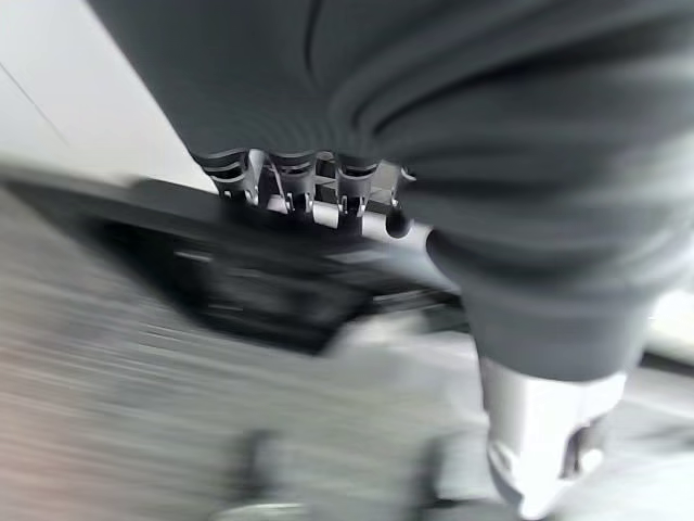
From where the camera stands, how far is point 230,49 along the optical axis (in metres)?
0.06

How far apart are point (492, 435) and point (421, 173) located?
4.02 inches

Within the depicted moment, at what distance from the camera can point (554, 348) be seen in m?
0.08

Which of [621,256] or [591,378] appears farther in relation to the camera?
[591,378]

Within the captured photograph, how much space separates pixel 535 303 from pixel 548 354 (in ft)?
0.06

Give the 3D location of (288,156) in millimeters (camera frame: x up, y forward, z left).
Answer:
(51, 140, 27)

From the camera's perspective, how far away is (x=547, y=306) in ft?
0.24

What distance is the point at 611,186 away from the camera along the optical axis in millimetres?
53

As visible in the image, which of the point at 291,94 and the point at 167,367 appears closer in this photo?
the point at 291,94

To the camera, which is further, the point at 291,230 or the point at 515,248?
the point at 291,230

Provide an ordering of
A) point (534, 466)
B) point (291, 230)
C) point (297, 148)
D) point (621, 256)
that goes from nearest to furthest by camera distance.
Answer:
point (621, 256) < point (297, 148) < point (534, 466) < point (291, 230)

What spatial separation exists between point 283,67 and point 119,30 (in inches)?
1.38

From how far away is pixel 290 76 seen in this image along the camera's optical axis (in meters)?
0.06

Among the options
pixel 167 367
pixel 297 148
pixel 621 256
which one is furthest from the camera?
pixel 167 367

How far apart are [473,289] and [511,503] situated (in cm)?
14.0

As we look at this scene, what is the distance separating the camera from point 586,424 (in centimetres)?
10.4

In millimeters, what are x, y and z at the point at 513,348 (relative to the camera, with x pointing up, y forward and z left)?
(-17, 85, -40)

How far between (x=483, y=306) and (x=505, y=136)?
0.130 feet

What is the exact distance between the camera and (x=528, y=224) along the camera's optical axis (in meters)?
0.06

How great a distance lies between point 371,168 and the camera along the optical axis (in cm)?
15.8

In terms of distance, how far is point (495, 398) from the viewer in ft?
0.34

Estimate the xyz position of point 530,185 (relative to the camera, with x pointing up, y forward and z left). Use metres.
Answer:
(0.016, 0.057, -0.030)

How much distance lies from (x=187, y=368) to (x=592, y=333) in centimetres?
77.4
